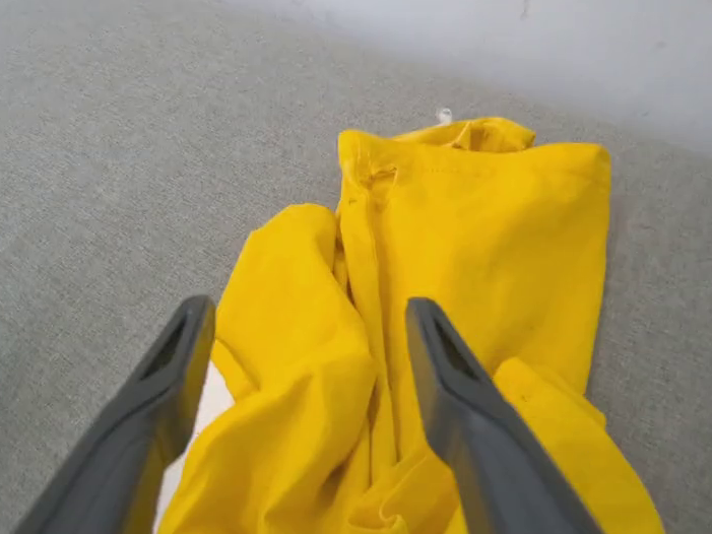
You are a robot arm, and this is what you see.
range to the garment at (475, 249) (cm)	24
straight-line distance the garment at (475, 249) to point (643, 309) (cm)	9
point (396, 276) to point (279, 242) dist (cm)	6
